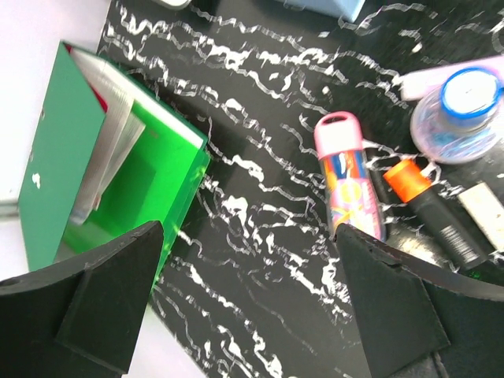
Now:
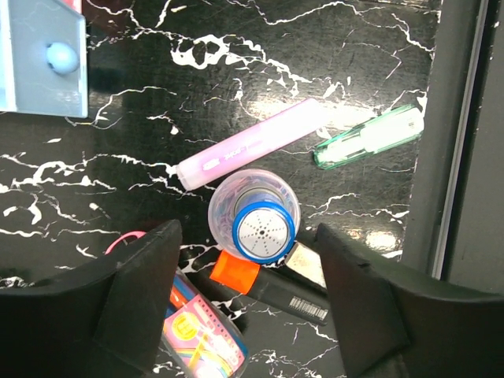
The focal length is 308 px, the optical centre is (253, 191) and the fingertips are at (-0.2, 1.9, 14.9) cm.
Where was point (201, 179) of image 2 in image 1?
[419, 93]
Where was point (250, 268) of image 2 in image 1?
[420, 182]
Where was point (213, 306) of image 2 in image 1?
[375, 196]
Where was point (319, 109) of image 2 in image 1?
out of view
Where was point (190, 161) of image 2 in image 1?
[416, 76]
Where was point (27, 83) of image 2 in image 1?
out of view
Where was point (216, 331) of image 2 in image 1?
[370, 210]
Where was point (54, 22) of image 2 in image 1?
out of view
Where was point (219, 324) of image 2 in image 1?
[373, 208]
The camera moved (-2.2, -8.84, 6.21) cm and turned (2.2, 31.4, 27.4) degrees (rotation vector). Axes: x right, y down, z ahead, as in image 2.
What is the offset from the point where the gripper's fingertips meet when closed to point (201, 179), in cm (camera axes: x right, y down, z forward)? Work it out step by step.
Match in image 1: (419, 93)
Lens distortion: small
Corrected for the turn = (419, 93) rotated by (-2.2, -31.4, -27.4) degrees = (188, 92)
Parallax in y = 92 - 179 = -87 px
Pixels from centre = 92 - 191 = -99 px
Depth = (focal length × move down - pixels from centre × move ahead) / parallax = (308 × (-8.84) - (-99) × 6.21) / (-87) = (-2722.72 - (-614.79)) / (-87) = -2107.93 / (-87) = 24.2 cm
Right of the camera = (x - centre x) × depth / focal length = (201 - 253) × 24.2 / 308 = -4.1 cm
Down from the camera = (y - centre y) × depth / focal length = (179 - 191) × 24.2 / 308 = -0.9 cm
From the fingertips = (right, down, depth) - fingertips = (-4.1, -0.9, 24.2) - (-0.2, 1.9, 14.9) = (-3.9, -2.8, 9.3) cm
Would the fingertips close on that exact spot? no
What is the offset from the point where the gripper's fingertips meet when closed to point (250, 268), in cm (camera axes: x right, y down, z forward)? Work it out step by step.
Match in image 1: (420, 182)
Lens distortion: small
Corrected for the turn = (420, 182) rotated by (-2.2, -31.4, -27.4) degrees = (226, 165)
Parallax in y = 165 - 268 = -103 px
Pixels from centre = 165 - 191 = -26 px
Depth = (focal length × move down - pixels from centre × move ahead) / parallax = (308 × (-8.84) - (-26) × 6.21) / (-103) = (-2722.72 - (-161.46)) / (-103) = -2561.26 / (-103) = 24.9 cm
Right of the camera = (x - centre x) × depth / focal length = (250 - 253) × 24.9 / 308 = -0.2 cm
Down from the camera = (y - centre y) × depth / focal length = (268 - 191) × 24.9 / 308 = 6.2 cm
From the fingertips = (right, down, depth) - fingertips = (-0.2, 6.2, 24.9) - (-0.2, 1.9, 14.9) = (0.0, 4.3, 10.0) cm
Would the fingertips close on that exact spot? no
